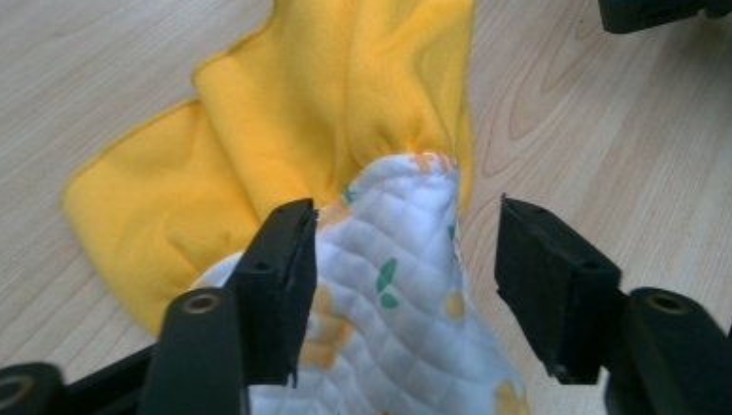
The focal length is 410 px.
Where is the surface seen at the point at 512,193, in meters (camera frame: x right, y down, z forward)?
(0.073, -0.007, 0.205)

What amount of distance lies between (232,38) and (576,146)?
19.4cm

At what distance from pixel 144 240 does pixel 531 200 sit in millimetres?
175

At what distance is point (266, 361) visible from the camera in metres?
0.072

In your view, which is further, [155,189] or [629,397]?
[155,189]

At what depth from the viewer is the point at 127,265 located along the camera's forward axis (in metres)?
0.155

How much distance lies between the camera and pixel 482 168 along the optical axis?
0.208 meters

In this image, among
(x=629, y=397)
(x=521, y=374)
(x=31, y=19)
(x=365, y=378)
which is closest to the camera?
(x=629, y=397)

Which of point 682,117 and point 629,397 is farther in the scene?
point 682,117

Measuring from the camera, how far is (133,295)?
155 mm

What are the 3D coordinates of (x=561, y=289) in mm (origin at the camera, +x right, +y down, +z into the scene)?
(35, 15, 74)

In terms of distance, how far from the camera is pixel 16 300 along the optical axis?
16.4 cm

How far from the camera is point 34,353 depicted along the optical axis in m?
0.158

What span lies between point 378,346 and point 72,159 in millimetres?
175

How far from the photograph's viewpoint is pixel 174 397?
0.159 ft

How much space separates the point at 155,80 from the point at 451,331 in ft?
0.643

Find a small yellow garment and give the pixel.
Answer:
[342,102]

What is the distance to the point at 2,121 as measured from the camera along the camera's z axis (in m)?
0.190
